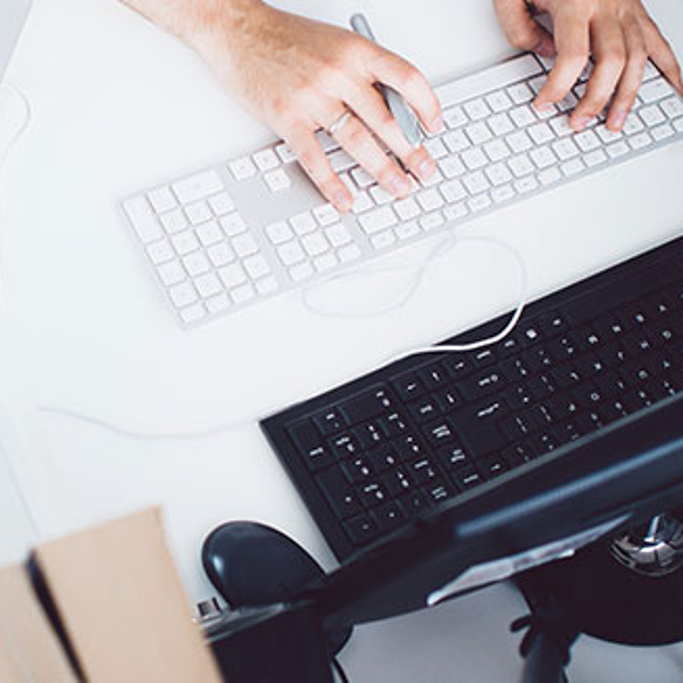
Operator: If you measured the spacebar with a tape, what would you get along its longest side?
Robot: It measures roughly 0.09 metres.
